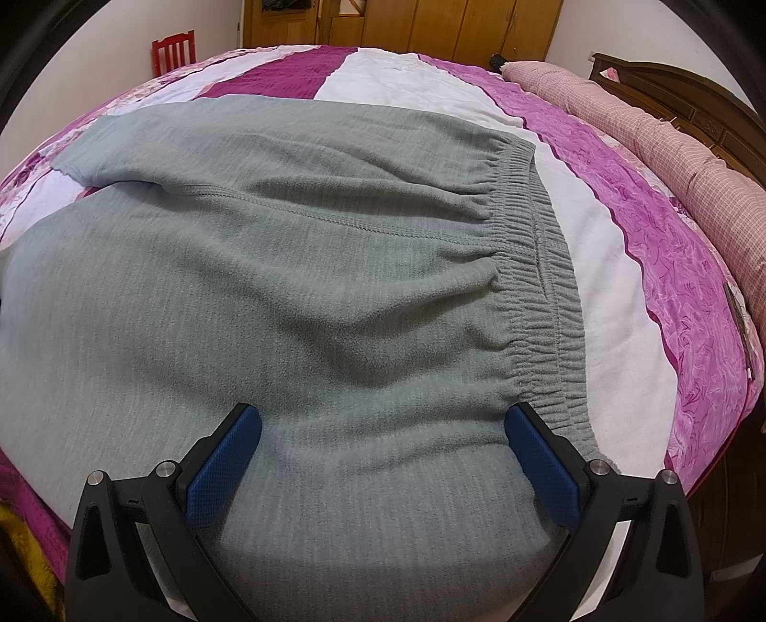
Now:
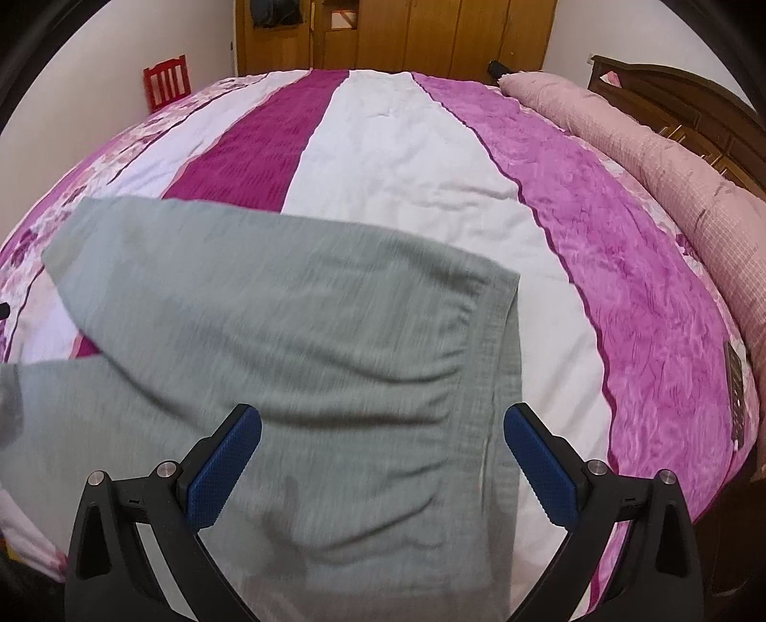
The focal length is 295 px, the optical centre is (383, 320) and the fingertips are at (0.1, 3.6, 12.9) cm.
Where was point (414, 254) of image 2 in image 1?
[440, 122]
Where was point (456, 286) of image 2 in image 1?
[479, 144]
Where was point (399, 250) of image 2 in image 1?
[426, 119]
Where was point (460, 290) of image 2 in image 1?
[484, 147]
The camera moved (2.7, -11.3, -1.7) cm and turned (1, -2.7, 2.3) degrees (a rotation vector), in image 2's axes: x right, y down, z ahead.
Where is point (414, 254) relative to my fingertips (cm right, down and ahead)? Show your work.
In image 1: (440, 122)
Lens distortion: too large to triangulate
Depth by eye: about 21.9 cm
Right of the camera = (x - centre x) * depth / focal length = (414 - 383) * 21.9 / 295 = 2.3 cm
Down from the camera = (y - centre y) * depth / focal length = (254 - 320) * 21.9 / 295 = -4.9 cm
Offset = (right, down, depth) - fingertips = (2.3, -4.9, 21.9) - (0.1, 3.6, 12.9) = (2.2, -8.5, 9.0) cm
Would the fingertips close on that exact spot? no
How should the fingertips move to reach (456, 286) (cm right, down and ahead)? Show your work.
In image 1: (479, 144)
Lens distortion: too large to triangulate
Depth by eye: about 20.7 cm
Right of the camera = (x - centre x) * depth / focal length = (456 - 383) * 20.7 / 295 = 5.1 cm
Down from the camera = (y - centre y) * depth / focal length = (286 - 320) * 20.7 / 295 = -2.4 cm
Offset = (right, down, depth) - fingertips = (5.1, -2.4, 20.7) - (0.1, 3.6, 12.9) = (5.0, -6.0, 7.8) cm
Would the fingertips close on that exact spot? no
